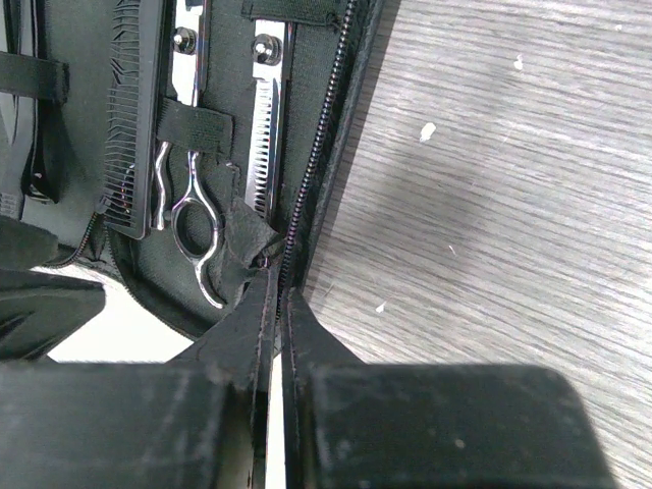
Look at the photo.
how much further back is the point at (229, 302) compared to the table @ (518, 204)
In centimetres, please. A rough figure will do.
~4 centimeters
In three-dimensional space, how far apart are the table @ (518, 204) and the zip @ (317, 153), in centimetres? A rough figure will do.
~6 centimeters
Nearer to camera: the point at (48, 47), or the zip @ (317, 153)?
the zip @ (317, 153)
Depth estimate for the strap @ (195, 126), please. In centimetres, please. A rough figure will do.
~16 centimeters
